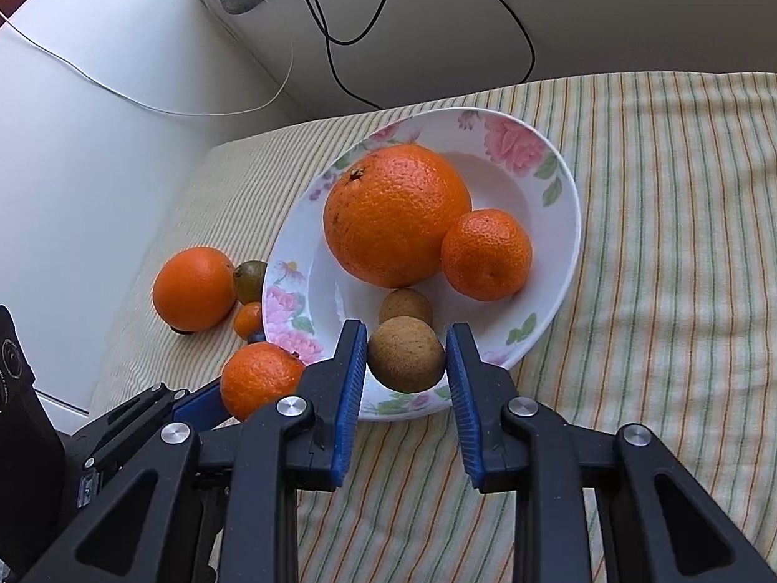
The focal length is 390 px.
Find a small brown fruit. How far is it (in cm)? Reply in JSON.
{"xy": [404, 347], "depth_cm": 12.0}
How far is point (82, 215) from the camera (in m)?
0.373
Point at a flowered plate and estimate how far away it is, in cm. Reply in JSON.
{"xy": [511, 170], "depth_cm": 19.0}
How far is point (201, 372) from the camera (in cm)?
26.0
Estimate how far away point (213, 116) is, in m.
0.529
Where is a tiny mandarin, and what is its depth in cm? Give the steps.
Pixel: (487, 249)
Opposite edges: (487, 209), (487, 301)
Size in pixels = 301 − 209 = 92 px
Real size ≈ 3.7 cm
Distance from the camera = focal length × real size ÷ size in pixels = 390 × 3.7 ÷ 92 = 15.7 cm
